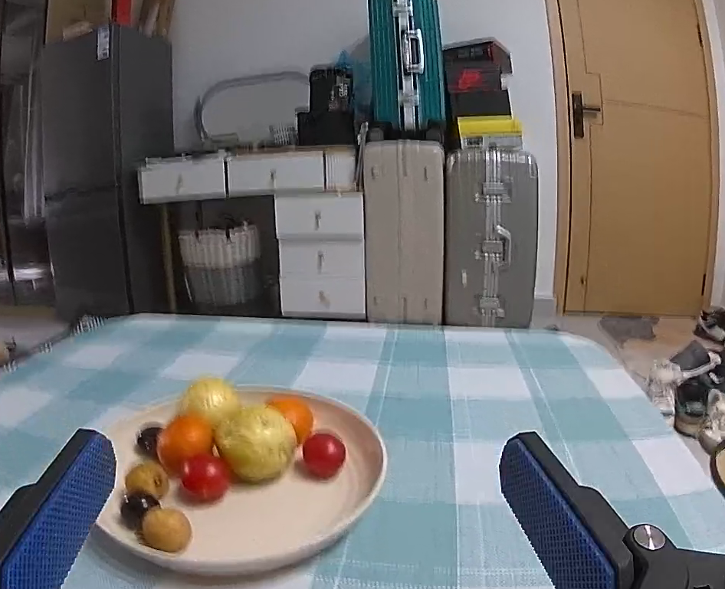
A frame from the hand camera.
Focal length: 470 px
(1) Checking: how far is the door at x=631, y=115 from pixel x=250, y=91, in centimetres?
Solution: 179.7 centimetres
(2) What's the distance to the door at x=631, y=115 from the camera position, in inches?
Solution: 72.6 inches
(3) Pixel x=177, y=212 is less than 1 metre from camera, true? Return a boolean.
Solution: false
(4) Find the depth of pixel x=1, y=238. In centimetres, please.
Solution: 203.4 centimetres
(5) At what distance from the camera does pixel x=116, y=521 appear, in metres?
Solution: 0.222 metres
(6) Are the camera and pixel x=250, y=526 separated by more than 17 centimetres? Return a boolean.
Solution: true
